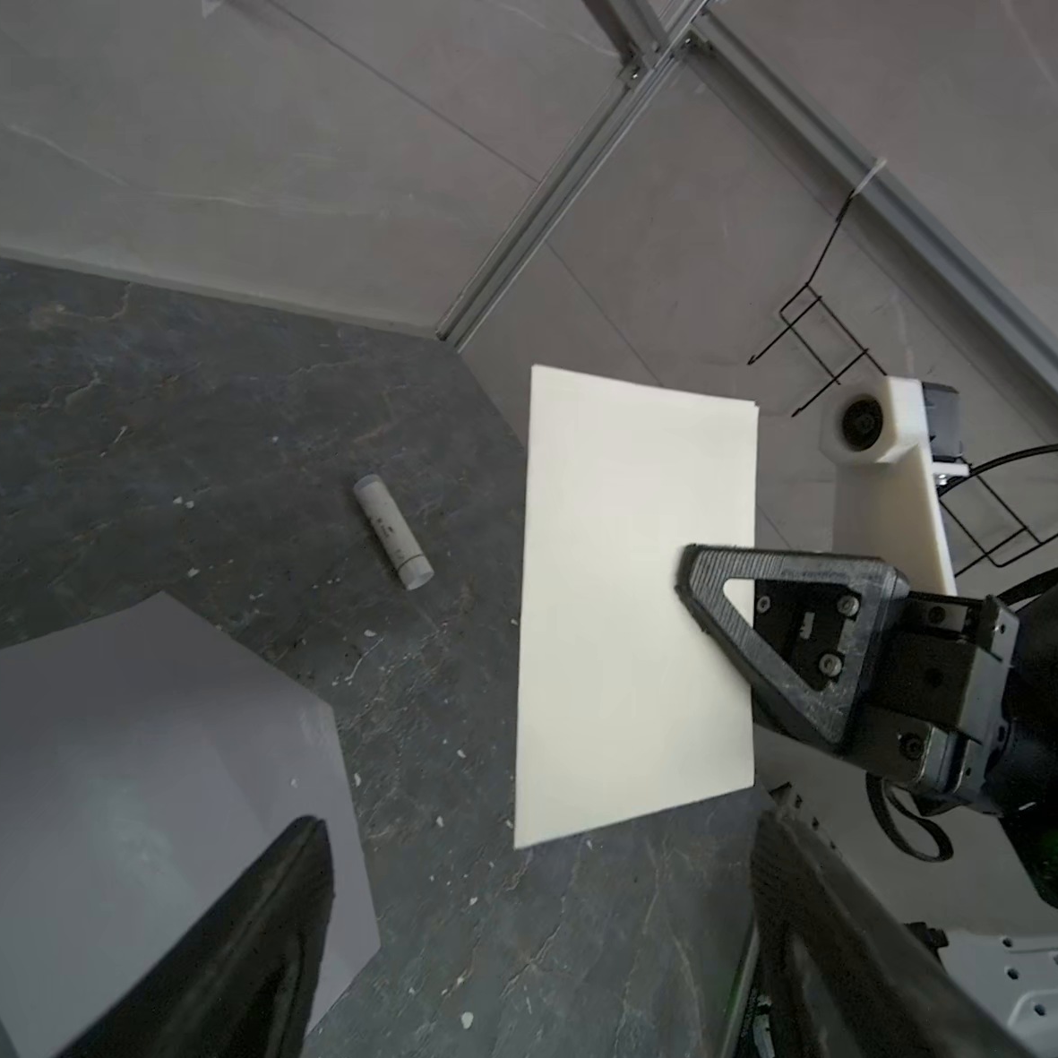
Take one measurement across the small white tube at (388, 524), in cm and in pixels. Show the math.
Physical size ≈ 10.2 cm
Opposite edges: (362, 478), (422, 584)
Apparent size = √((422 − 362)² + (584 − 478)²) = 122 px
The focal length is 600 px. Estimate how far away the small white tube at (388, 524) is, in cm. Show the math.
Depth = focal length × physical size / apparent size = 600 × 10.2 / 122 = 50.2 cm
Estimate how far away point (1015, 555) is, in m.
0.605
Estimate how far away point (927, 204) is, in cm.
61.1
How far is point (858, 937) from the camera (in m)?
0.065
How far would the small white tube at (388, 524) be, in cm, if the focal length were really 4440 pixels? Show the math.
Depth = focal length × physical size / apparent size = 4440 × 10.2 / 122 = 371.2 cm
